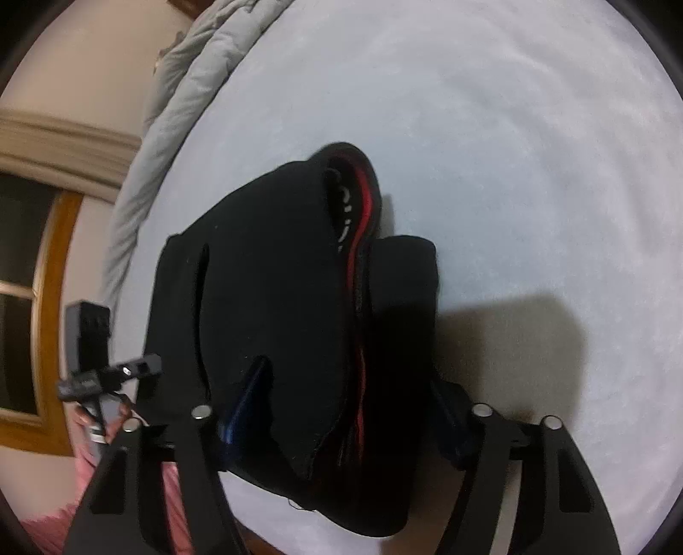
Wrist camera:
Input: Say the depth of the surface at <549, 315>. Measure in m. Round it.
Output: Roughly 0.09 m
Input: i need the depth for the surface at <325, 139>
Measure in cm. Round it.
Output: Roughly 20 cm
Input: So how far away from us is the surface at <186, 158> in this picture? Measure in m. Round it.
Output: Roughly 0.48 m
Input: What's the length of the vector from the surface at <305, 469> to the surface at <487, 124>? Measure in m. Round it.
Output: Roughly 0.20 m
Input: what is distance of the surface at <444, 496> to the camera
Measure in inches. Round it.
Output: Roughly 4 in
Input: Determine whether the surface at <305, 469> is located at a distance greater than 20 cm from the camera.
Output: No
